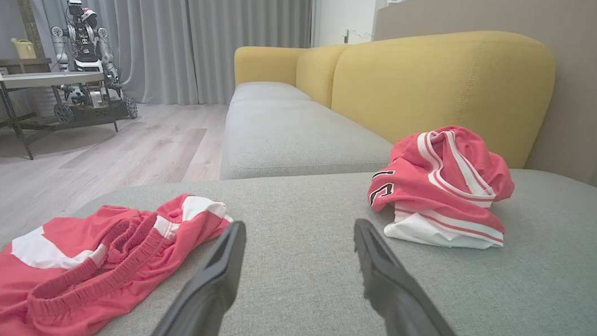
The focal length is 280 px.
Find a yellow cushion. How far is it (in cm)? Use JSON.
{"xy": [469, 79], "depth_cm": 67.5}
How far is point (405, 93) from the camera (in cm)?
90.2
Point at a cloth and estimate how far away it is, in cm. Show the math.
Position in the image: (444, 179)
Endpoints: (376, 172), (507, 197)
Span in the image = √((507 - 376)² + (197 - 172)²) = 133 px
Actual span ≈ 17.5 cm
Distance = focal length × actual span / span in the image = 280 × 17.5 / 133 = 36.8 cm
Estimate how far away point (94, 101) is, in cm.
244.5
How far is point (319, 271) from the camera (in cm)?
30.0
